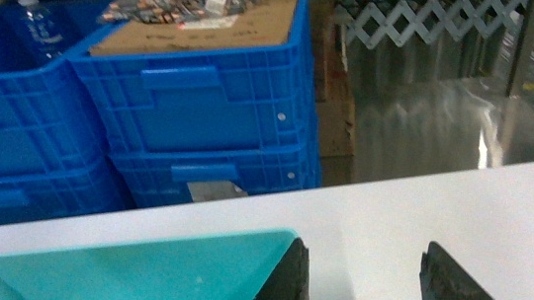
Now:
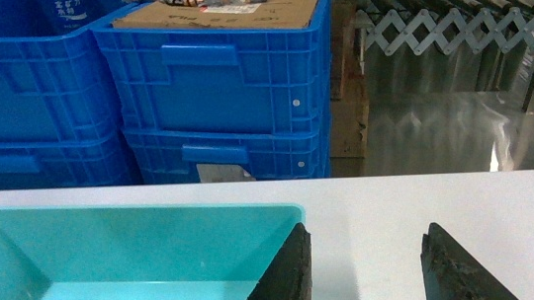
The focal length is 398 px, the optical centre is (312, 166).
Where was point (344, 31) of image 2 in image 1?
[324, 32]
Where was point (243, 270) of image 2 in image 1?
[242, 294]
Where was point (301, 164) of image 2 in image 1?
[291, 175]
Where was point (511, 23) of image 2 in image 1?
[489, 8]
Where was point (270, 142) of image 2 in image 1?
[259, 157]
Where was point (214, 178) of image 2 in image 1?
[206, 195]
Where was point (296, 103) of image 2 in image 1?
[281, 117]
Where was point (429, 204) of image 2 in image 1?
[421, 208]
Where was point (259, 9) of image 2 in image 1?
[237, 22]
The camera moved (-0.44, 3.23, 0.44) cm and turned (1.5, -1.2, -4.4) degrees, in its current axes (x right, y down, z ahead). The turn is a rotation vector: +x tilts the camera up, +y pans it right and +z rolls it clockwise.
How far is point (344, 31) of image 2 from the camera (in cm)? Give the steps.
Match in image 1: (324, 32)
Lens distortion: small
Corrected for the turn = (324, 32) rotated by (-1.5, 1.2, 4.4) degrees = (342, 45)
Disparity in y = 45 - 31 = 14 px
Pixels from centre = 45 - 166 = -121 px
Depth = (focal length * move down - pixels from centre * move ahead) / disparity = (398 * 3.23 - (-121) * 0.44) / 14 = (1285.54 - (-53.24)) / 14 = 1338.78 / 14 = 95.6 cm
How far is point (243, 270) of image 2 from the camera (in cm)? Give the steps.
Match in image 1: (242, 294)
Lens distortion: small
Corrected for the turn = (242, 294) rotated by (-1.5, 1.2, 4.4) degrees = (240, 300)
Disparity in y = 300 - 270 = 30 px
Pixels from centre = 300 - 166 = 134 px
Depth = (focal length * move down - pixels from centre * move ahead) / disparity = (398 * 3.23 - 134 * 0.44) / 30 = (1285.54 - 58.96) / 30 = 1226.58 / 30 = 40.9 cm
